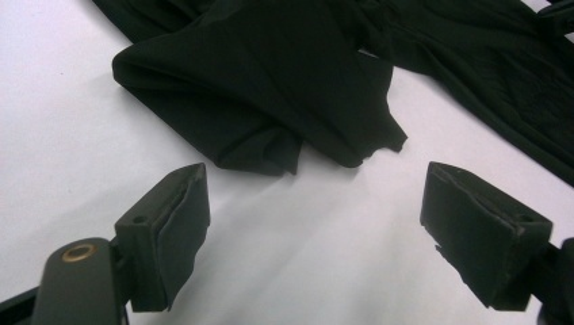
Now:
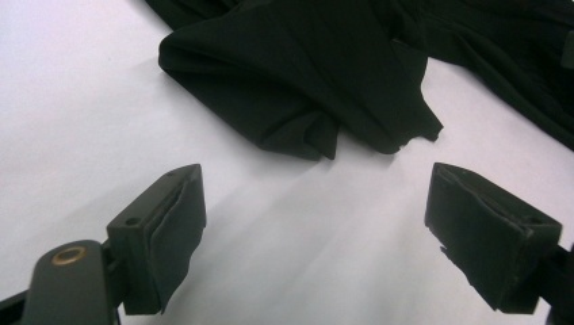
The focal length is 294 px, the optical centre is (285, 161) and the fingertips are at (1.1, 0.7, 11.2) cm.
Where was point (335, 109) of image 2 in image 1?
[295, 124]
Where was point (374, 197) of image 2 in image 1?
[338, 211]
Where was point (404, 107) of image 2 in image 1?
[368, 119]
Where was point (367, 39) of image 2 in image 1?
[329, 53]
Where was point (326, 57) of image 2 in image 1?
[287, 72]
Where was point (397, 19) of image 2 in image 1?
[362, 29]
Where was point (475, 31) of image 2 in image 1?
[440, 41]
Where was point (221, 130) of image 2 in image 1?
[180, 148]
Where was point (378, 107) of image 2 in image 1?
[341, 121]
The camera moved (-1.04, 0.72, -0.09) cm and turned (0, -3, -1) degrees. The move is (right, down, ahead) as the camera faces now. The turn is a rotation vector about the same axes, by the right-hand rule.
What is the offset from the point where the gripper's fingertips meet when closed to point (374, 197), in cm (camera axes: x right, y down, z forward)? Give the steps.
Match in image 1: (338, 211)
Lens distortion: small
Corrected for the turn = (338, 211) rotated by (0, 3, 1) degrees = (353, 213)
Parallax in x = 353 − 374 = -21 px
Pixels from centre = 353 − 285 = 68 px
Depth = (focal length × move right − pixels from centre × move ahead) / parallax = (294 × (-1.04) − 68 × (-0.09)) / (-21) = (-305.76 − (-6.12)) / (-21) = -299.64 / (-21) = 14.3 cm
Right of the camera = (x − centre x) × depth / focal length = (374 − 285) × 14.3 / 294 = 4.3 cm
Down from the camera = (y − centre y) × depth / focal length = (197 − 161) × 14.3 / 294 = 1.8 cm
From the fingertips = (right, down, depth) − fingertips = (4.3, 1.8, 14.3) − (1.1, 0.7, 11.2) = (3.2, 1.1, 3.1) cm
Between the fingers? no
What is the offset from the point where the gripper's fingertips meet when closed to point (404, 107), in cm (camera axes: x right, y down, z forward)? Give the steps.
Match in image 1: (368, 119)
Lens distortion: small
Corrected for the turn = (368, 119) rotated by (0, 3, 1) degrees = (386, 120)
Parallax in x = 386 − 404 = -18 px
Pixels from centre = 386 − 285 = 101 px
Depth = (focal length × move right − pixels from centre × move ahead) / parallax = (294 × (-1.04) − 101 × (-0.09)) / (-18) = (-305.76 − (-9.09)) / (-18) = -296.67 / (-18) = 16.5 cm
Right of the camera = (x − centre x) × depth / focal length = (404 − 285) × 16.5 / 294 = 6.7 cm
Down from the camera = (y − centre y) × depth / focal length = (107 − 161) × 16.5 / 294 = -3.0 cm
From the fingertips = (right, down, depth) − fingertips = (6.7, -3.0, 16.5) − (1.1, 0.7, 11.2) = (5.6, -3.7, 5.3) cm
Between the fingers? no
